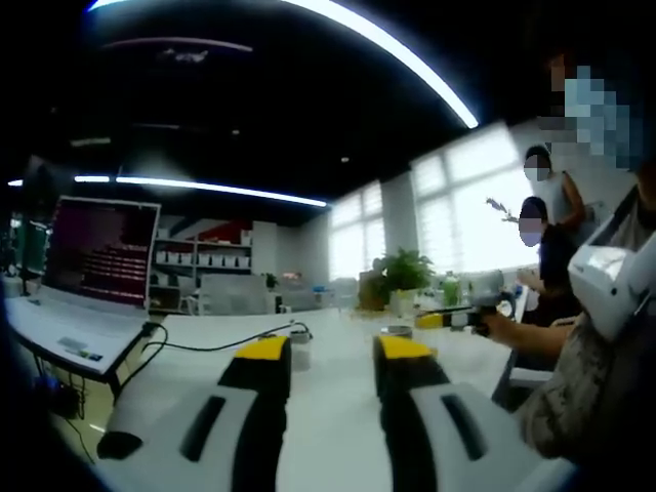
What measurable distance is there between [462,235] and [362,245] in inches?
76.72

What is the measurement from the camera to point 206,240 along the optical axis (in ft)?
15.090

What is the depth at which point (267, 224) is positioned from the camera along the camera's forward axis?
18.234ft

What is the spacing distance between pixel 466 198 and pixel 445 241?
640 mm

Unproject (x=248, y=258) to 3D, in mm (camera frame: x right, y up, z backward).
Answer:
(-2080, -384, -5012)

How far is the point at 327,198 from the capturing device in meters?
4.898

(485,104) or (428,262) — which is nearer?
(428,262)

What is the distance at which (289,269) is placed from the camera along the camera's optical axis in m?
5.510

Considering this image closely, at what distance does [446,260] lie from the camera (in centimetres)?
250.4

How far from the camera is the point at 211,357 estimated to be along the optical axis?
0.433 metres

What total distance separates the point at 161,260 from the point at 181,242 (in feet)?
2.304

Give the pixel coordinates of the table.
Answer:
[338,432]

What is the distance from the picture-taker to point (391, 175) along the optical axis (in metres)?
3.393

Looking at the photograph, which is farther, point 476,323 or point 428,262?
point 428,262

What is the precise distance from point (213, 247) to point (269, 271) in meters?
1.530

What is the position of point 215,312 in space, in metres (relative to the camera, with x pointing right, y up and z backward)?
(-0.877, -0.517, -1.377)

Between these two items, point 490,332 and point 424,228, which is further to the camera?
point 424,228

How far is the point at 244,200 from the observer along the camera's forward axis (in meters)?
4.992
